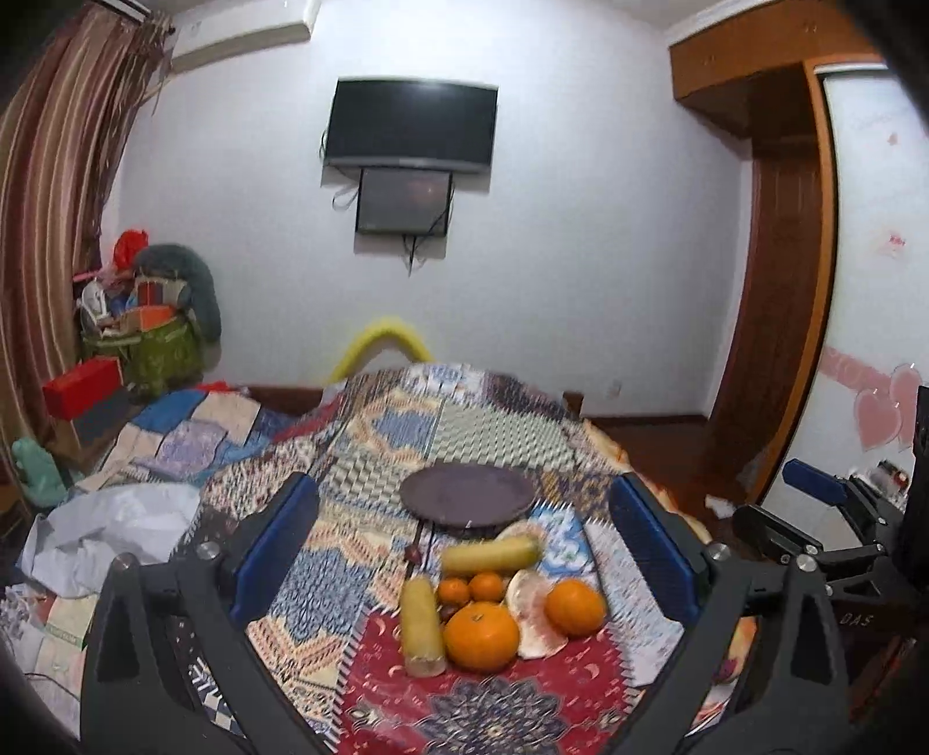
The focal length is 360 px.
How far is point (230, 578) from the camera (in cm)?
5.8
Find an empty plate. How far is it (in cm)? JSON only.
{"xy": [467, 497], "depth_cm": 49.7}
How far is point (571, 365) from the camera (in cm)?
184.3
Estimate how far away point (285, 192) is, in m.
1.322
